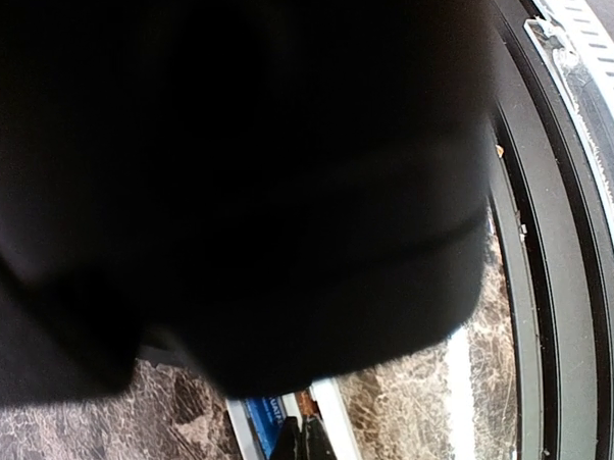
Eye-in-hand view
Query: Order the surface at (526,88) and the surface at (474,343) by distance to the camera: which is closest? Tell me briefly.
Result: Closer: the surface at (474,343)
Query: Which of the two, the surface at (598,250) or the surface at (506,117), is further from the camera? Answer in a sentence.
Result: My answer is the surface at (506,117).
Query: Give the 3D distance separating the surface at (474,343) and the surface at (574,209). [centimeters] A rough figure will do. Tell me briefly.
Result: Approximately 7 centimetres.
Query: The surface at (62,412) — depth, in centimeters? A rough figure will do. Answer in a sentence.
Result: That's 13 centimetres.
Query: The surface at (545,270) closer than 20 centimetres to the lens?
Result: yep
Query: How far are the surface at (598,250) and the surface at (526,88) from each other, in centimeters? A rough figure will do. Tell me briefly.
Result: roughly 8 centimetres
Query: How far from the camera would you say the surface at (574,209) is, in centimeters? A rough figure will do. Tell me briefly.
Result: Depth: 12 centimetres.
